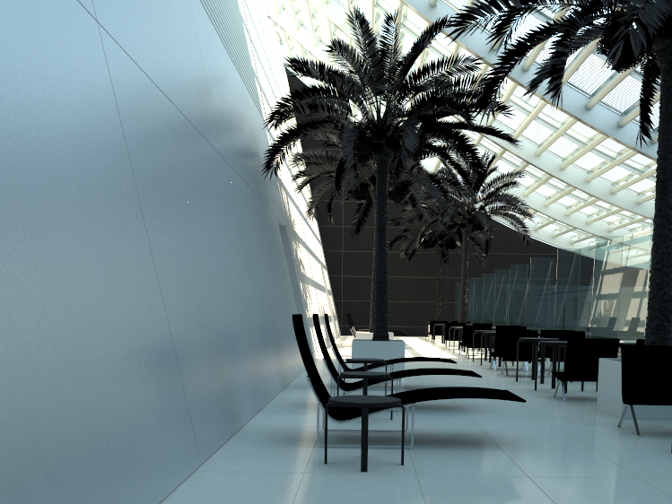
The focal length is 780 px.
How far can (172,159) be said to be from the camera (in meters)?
7.57

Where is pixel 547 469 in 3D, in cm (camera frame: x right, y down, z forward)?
(162, 164, 575)

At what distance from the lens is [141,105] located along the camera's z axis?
6815 millimetres

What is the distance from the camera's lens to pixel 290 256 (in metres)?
19.2

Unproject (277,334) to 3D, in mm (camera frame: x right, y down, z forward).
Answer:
(-939, 1323, 12576)

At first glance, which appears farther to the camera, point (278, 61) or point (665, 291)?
point (278, 61)

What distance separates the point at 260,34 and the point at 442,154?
11.7 m

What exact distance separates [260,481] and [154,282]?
1.65 m

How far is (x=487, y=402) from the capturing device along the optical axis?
406 inches

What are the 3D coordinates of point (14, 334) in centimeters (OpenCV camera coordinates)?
(-134, 35, 332)

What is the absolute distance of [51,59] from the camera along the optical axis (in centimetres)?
480

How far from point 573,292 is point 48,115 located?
47.8 ft

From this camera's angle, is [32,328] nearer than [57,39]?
Yes

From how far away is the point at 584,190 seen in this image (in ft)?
89.1

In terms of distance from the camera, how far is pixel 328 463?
19.4 ft

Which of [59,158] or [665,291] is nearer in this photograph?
[59,158]

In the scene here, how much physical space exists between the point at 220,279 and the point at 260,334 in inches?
88.7

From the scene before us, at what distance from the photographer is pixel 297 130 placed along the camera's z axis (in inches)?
596

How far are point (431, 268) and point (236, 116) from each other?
2694 cm

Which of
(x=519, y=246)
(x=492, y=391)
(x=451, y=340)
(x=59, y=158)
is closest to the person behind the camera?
(x=59, y=158)

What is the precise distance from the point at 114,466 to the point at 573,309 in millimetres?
14730

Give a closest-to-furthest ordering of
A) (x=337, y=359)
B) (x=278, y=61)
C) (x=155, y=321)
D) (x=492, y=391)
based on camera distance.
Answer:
1. (x=155, y=321)
2. (x=492, y=391)
3. (x=337, y=359)
4. (x=278, y=61)

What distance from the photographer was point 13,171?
3.80 meters
